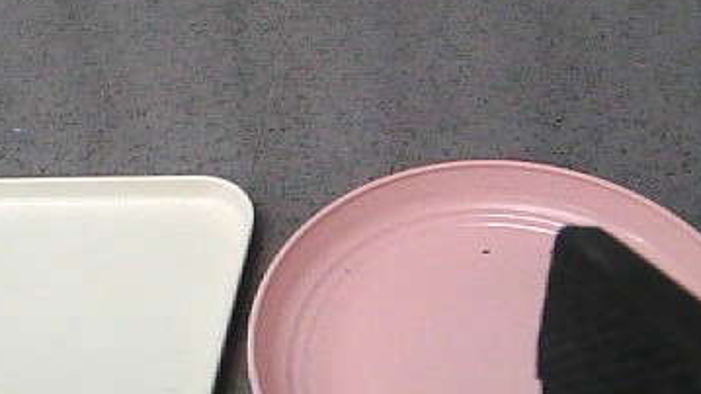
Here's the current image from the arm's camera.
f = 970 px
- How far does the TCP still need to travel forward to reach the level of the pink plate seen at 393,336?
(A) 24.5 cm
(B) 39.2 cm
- A
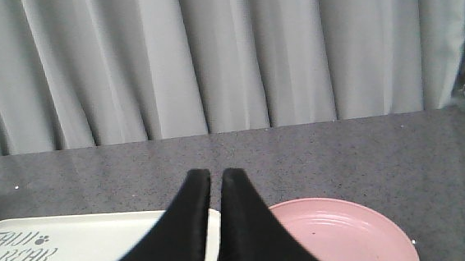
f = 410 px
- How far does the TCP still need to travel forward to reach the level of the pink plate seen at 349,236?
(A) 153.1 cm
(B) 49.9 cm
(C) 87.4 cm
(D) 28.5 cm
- D
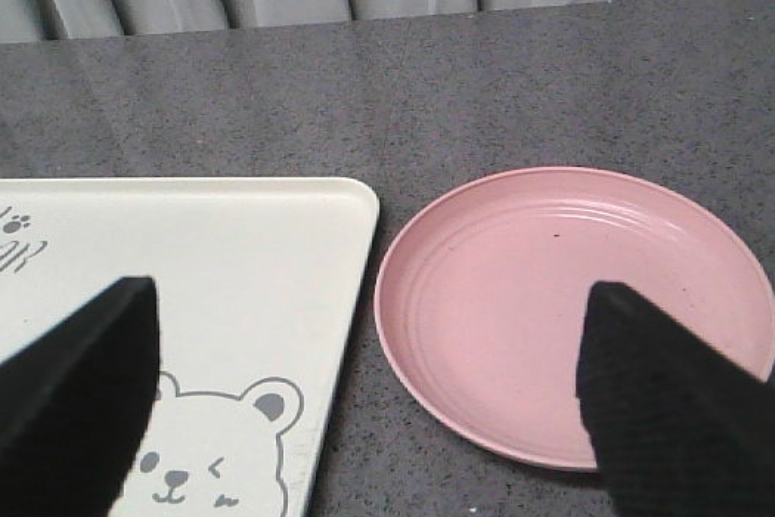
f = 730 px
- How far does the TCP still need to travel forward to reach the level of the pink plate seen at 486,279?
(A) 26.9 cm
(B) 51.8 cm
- A
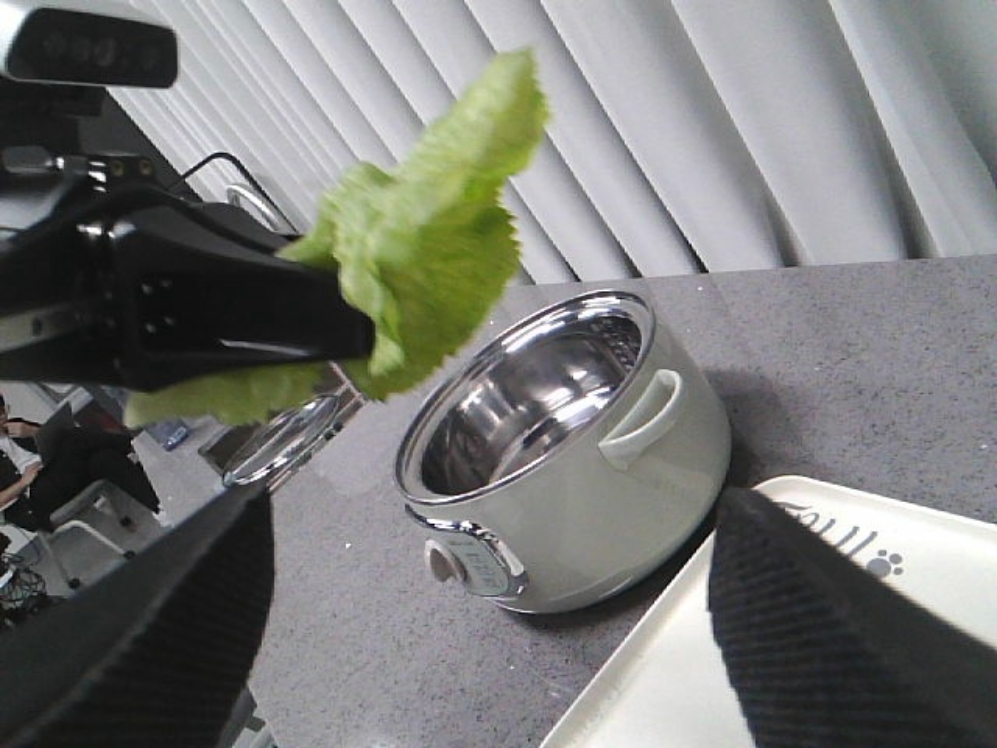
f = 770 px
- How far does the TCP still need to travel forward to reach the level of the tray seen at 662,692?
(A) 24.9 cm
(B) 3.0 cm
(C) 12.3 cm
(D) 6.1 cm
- A
